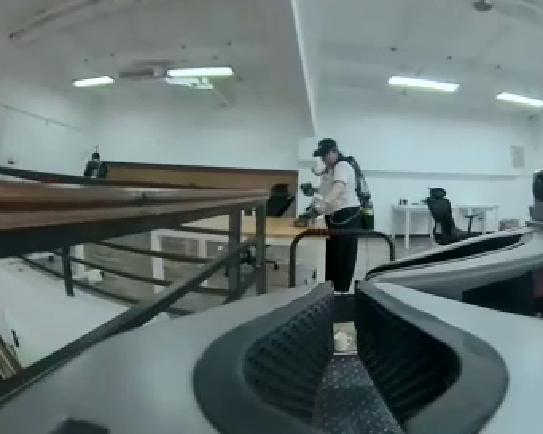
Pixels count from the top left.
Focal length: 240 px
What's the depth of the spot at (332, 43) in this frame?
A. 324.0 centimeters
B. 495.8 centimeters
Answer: A
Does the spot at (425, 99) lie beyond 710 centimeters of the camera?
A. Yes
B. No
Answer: B
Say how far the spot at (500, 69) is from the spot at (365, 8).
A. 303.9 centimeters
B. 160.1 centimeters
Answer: A
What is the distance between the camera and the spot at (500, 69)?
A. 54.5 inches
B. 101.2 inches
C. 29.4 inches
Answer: B
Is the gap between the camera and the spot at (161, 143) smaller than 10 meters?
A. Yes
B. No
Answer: A
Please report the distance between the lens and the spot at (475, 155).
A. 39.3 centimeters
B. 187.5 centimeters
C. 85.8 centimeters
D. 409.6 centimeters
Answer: D
